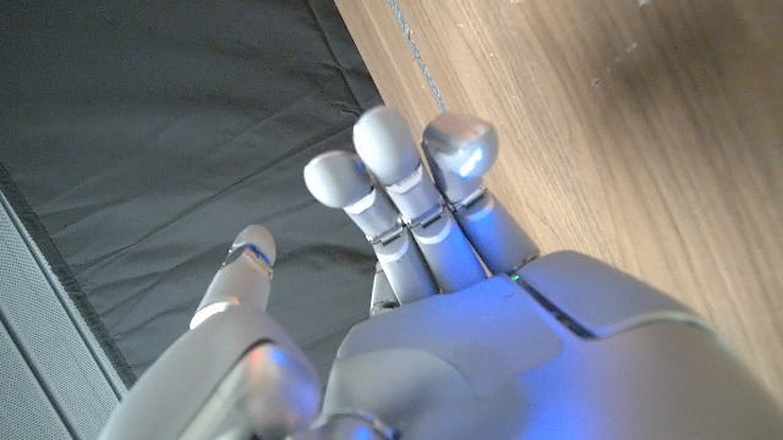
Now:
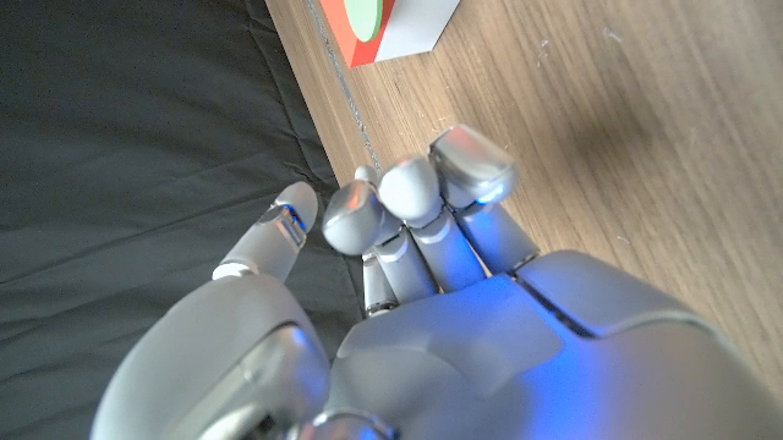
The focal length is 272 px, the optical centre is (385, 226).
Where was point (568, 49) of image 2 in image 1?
out of view
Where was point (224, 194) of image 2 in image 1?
[279, 147]
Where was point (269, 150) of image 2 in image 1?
[315, 90]
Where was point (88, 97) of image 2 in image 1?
[147, 67]
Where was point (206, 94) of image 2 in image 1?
[243, 39]
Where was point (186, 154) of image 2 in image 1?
[238, 110]
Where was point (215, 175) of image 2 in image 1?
[268, 127]
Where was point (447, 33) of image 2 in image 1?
out of view
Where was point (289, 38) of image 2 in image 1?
out of view
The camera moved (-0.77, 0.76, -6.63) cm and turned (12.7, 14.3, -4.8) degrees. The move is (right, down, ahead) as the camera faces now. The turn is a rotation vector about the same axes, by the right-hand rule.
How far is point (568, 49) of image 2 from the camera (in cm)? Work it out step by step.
Same point in image 1: out of view, so can't triangulate
Depth by eye ~ 15.0 cm
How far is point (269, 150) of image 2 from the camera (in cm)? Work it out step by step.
Same point in image 1: (315, 90)
Lens distortion: small, but non-square pixels can throw off triangulation
Depth by eye ~ 68.7 cm
